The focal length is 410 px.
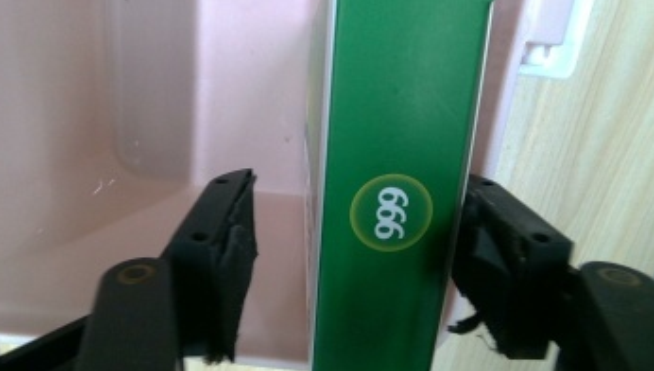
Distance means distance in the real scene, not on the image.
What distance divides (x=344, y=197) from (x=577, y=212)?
0.721ft

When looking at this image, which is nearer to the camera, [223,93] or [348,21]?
[348,21]

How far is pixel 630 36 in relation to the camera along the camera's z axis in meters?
0.212

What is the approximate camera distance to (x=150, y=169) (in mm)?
224

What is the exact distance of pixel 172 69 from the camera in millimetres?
208

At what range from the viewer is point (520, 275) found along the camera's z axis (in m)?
0.073

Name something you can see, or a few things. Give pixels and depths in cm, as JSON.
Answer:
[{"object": "green carton", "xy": [395, 173], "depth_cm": 7.5}]

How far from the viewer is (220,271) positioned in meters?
0.074

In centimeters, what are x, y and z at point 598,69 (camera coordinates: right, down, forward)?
(14.2, -6.1, 21.7)

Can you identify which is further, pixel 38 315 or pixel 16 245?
pixel 16 245

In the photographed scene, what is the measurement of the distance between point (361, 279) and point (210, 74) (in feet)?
0.502

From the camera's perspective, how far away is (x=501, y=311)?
7.8 cm

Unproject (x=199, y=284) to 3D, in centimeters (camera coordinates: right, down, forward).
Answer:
(-2.3, 1.8, 7.3)

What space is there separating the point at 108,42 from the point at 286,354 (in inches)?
6.97

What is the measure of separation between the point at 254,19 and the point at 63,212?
126 millimetres

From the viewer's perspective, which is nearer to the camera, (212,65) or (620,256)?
(212,65)

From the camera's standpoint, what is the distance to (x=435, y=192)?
0.250 ft

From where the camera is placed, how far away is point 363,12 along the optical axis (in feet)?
0.217
